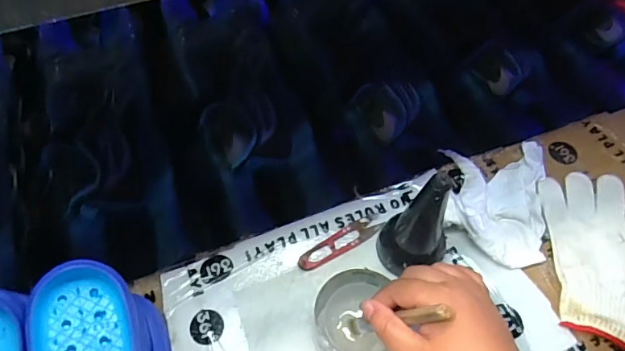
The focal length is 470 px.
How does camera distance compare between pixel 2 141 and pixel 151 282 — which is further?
pixel 2 141

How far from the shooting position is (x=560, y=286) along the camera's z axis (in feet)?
1.577

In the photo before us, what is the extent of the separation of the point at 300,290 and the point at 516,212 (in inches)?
9.88

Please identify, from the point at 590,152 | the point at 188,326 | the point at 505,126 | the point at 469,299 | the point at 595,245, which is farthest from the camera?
the point at 505,126

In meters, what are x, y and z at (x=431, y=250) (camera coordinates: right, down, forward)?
(0.117, 0.074, 0.464)

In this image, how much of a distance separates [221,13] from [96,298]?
21.66 inches

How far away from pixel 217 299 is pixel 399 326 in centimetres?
20.3

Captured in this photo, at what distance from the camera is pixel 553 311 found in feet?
1.533

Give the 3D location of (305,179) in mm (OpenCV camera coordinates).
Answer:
(-9, 5, 620)

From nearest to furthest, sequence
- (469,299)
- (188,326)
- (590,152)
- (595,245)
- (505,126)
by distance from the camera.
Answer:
1. (469,299)
2. (188,326)
3. (595,245)
4. (590,152)
5. (505,126)

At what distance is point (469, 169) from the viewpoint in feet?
1.802

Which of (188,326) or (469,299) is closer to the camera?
(469,299)

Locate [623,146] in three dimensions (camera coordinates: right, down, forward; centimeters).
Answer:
(38.8, -3.7, 58.9)

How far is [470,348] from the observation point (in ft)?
1.035

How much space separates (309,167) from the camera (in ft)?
2.049

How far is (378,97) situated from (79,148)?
1.254 feet

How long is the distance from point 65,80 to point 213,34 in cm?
23.2

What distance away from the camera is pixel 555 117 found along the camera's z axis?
2.514ft

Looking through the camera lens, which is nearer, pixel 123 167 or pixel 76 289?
pixel 76 289

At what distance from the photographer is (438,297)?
1.097ft

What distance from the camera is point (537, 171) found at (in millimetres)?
548

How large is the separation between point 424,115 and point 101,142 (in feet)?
1.420

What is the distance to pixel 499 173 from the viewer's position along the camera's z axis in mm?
558
